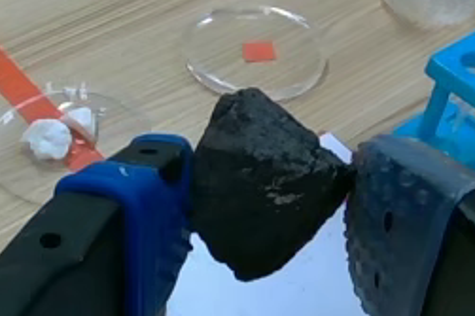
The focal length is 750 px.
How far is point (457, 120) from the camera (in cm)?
40.7
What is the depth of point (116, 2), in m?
0.514
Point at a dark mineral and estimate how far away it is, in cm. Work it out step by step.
Location: (267, 186)
Opposite edges: (204, 239), (302, 126)
Span in the image = sqrt((302 - 204)^2 + (239 - 126)^2) = 150 px
Physical span ≈ 2.9 cm
Distance from the camera = focal length * physical span / span in the image = 750 * 2.9 / 150 = 14.5 cm
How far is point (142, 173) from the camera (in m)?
0.125
